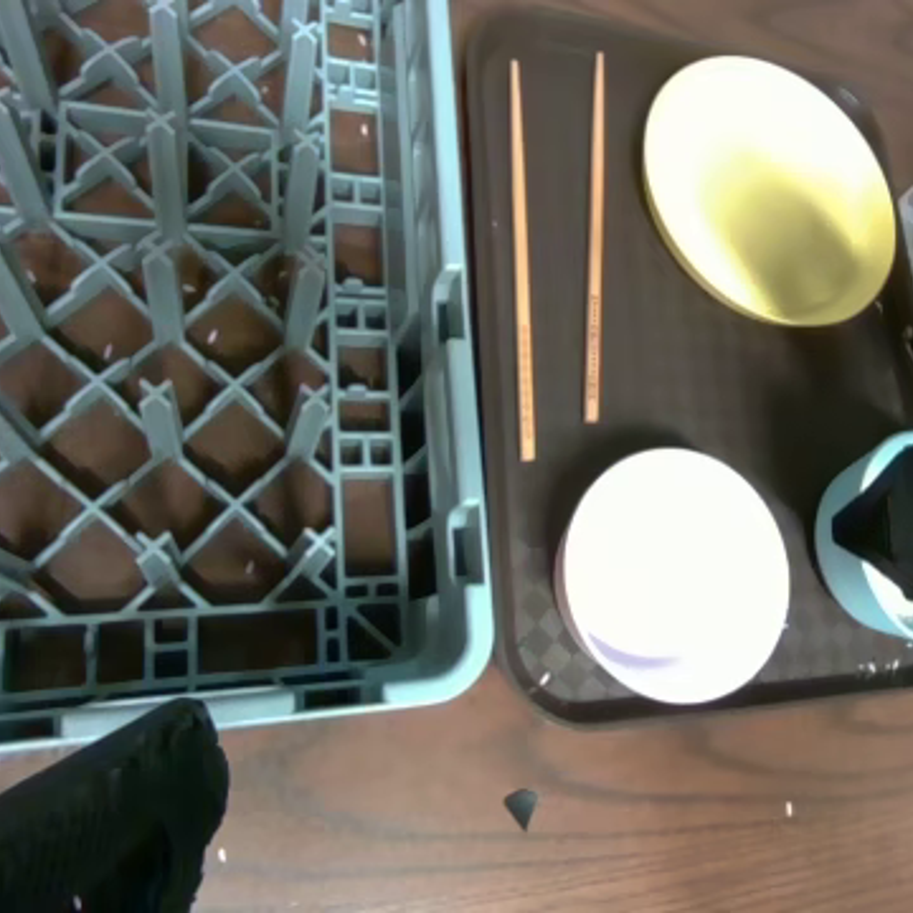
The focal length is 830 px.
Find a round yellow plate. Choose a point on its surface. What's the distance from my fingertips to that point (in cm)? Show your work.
Where the fingertips would meet: pixel (565, 749), depth ≈ 9.5 cm
Round yellow plate: pixel (767, 191), depth ≈ 52.9 cm
Forward = object depth − fingertip depth = 52.9 − 9.5 = 43.4 cm
Right of the fingertips ≈ 12.5 cm
Down from the fingertips ≈ -20.5 cm
Straight-line distance = √(forward² + right² + down²) = √(43.4² + 12.5² + (-20.5)²) = 49.6 cm
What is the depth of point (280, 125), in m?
0.401
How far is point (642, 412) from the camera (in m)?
0.459
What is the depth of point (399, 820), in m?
0.363
